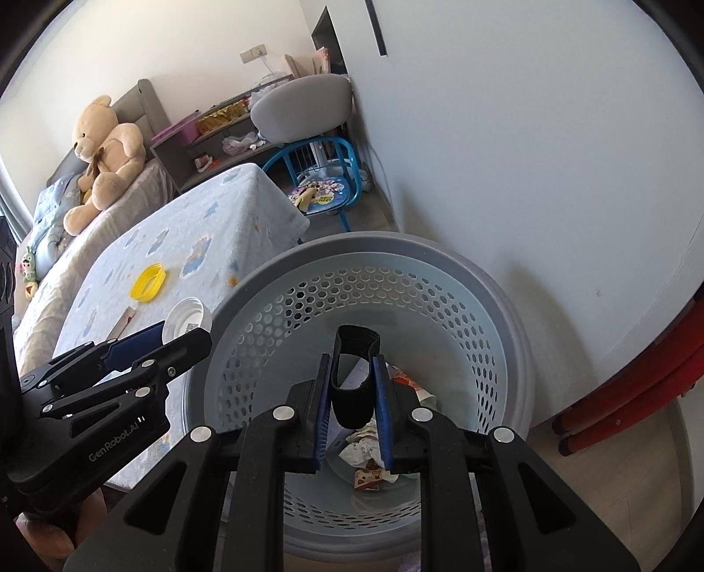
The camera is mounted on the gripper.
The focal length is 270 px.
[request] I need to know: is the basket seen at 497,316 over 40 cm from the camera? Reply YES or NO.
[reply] NO
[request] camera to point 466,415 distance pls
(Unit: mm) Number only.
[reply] 228
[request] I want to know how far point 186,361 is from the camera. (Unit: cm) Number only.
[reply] 11.8
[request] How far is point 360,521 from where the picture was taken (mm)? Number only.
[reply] 147
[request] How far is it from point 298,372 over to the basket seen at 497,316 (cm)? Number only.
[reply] 24.6
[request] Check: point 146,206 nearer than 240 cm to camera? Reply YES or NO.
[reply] YES
